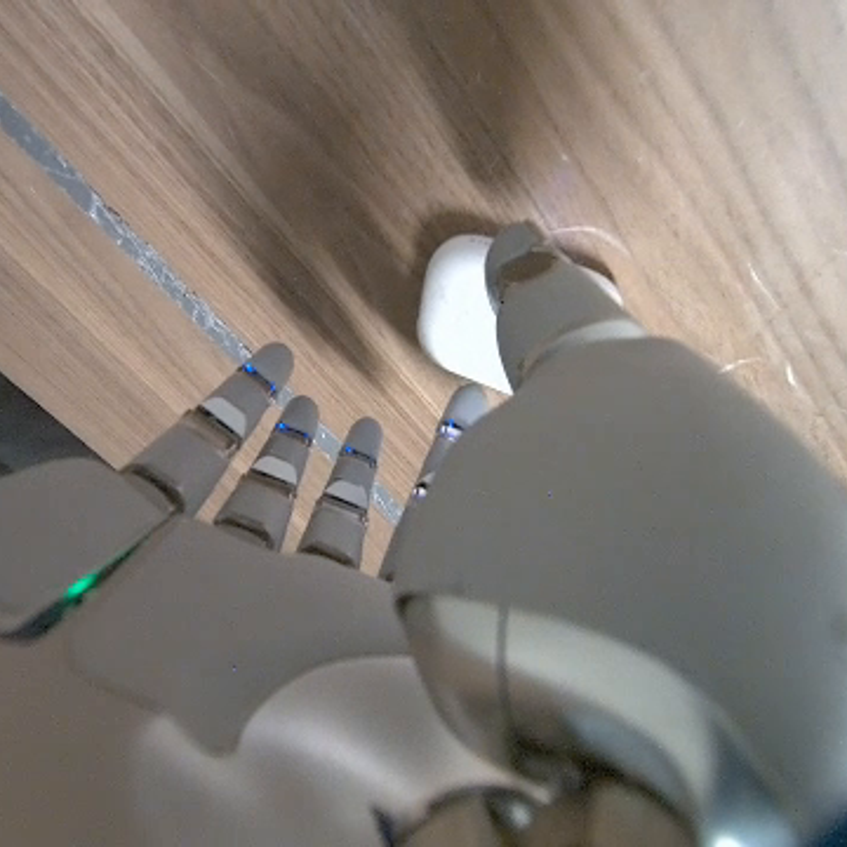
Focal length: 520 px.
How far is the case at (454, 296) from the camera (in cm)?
15.3
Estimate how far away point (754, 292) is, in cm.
13.8
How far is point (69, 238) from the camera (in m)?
0.255
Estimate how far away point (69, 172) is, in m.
0.223
